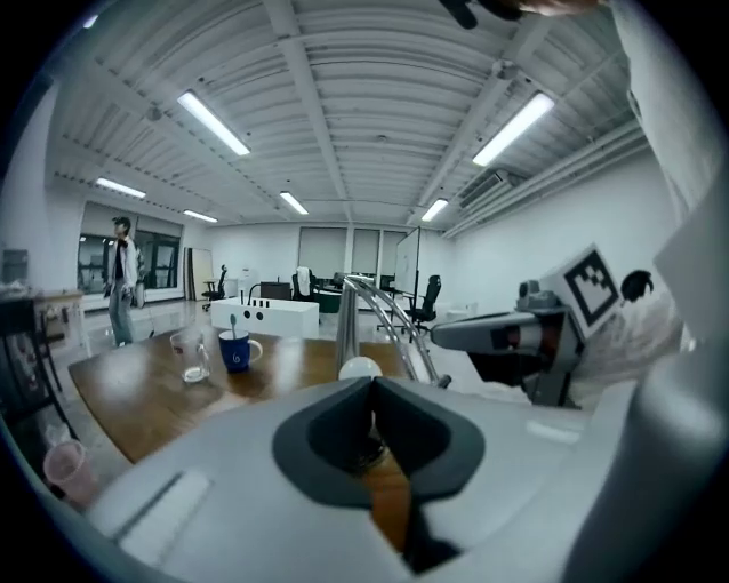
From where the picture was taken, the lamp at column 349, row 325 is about 0.21 metres away.
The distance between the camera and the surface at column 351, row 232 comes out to 4.27 metres.
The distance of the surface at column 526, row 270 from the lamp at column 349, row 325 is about 3.15 metres.
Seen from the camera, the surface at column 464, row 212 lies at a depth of 3.25 metres.
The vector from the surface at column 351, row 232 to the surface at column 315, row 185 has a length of 1.48 metres.
